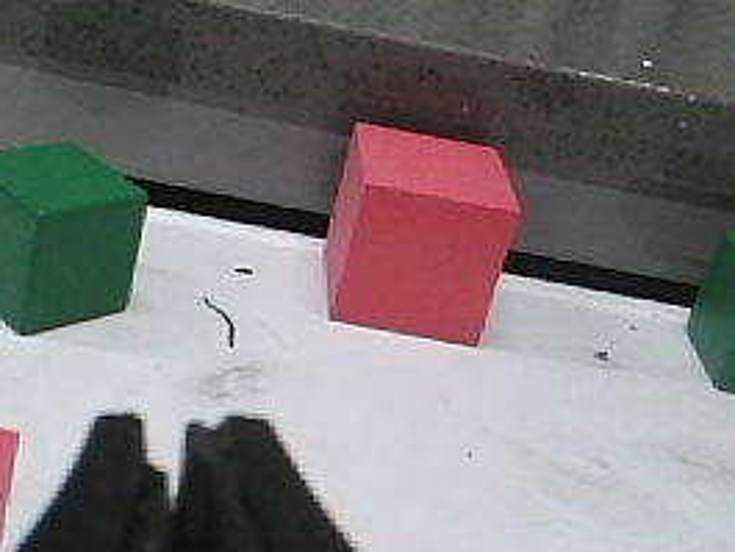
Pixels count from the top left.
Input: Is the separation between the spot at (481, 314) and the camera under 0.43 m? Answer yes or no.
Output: No.
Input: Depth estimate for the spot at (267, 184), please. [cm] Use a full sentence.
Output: The spot at (267, 184) has a depth from the camera of 58.9 cm.
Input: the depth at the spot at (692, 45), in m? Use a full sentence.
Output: The z-distance from the camera to the spot at (692, 45) is 0.642 m.
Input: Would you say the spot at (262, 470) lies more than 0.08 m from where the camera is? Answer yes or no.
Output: Yes.
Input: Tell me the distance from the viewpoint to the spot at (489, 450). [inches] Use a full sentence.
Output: The range from the camera to the spot at (489, 450) is 18.9 in.
